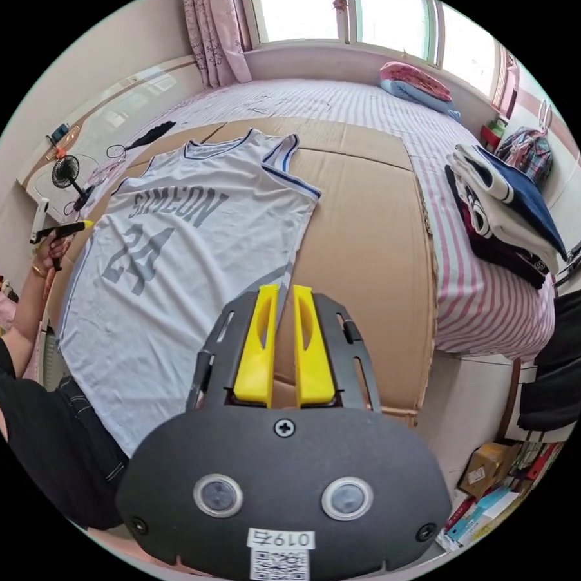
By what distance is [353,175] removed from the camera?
315 millimetres

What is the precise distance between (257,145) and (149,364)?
52.9 cm

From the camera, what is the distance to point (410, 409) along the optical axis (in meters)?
0.17

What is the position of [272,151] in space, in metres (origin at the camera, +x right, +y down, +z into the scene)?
(-0.037, -0.302, 0.325)

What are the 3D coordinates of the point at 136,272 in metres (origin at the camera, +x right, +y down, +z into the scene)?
(-0.277, -0.032, 0.256)

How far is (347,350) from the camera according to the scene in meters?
0.07

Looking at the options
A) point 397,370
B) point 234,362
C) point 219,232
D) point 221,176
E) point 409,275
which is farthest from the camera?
point 221,176

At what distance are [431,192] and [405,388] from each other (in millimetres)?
425

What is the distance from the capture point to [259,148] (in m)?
0.37

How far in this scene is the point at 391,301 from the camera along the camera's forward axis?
0.21 m

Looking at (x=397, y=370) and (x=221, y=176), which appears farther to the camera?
(x=221, y=176)

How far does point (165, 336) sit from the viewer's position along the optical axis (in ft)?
0.70

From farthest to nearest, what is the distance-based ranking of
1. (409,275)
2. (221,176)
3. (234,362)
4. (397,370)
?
(221,176)
(409,275)
(397,370)
(234,362)

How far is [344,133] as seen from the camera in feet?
1.30

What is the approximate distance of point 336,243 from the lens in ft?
0.83

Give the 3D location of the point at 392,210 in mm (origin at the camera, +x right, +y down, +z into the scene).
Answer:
(181, -141, 274)

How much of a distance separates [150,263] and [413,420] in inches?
18.21

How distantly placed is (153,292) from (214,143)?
490 millimetres

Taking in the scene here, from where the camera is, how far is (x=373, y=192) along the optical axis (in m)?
0.29

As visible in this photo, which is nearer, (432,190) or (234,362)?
(234,362)

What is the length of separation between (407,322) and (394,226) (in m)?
0.16

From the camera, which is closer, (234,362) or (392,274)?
(234,362)

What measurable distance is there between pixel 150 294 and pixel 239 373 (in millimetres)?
269
